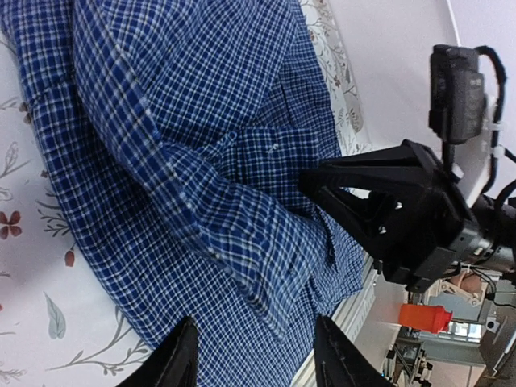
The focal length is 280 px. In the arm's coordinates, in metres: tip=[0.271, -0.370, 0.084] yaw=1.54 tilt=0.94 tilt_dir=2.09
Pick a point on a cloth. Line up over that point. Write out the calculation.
Cloth: at (181, 113)
Spot straight below the gripper: (159, 283)
Gap right in the picture ≈ 0.016 m
Gap up in the picture ≈ 0.097 m
Picture right, in the arm's axes = (cos(yaw), sin(yaw)) = (cos(1.54), sin(1.54)) = (0.031, 1.000)
Picture up, in the arm's axes = (-sin(yaw), cos(yaw)) = (-1.000, 0.031)
Move = gap right × picture right + gap up × picture up = 0.016 × (0.031, 1.000) + 0.097 × (-1.000, 0.031) = (-0.097, 0.019) m
Target = tip + move = (0.271, -0.370) + (-0.097, 0.019) = (0.174, -0.351) m
Distance to move = √((-0.097)² + 0.019²) = 0.099 m
Already lined up (within 0.02 m)? 0.099 ≥ 0.02, so no
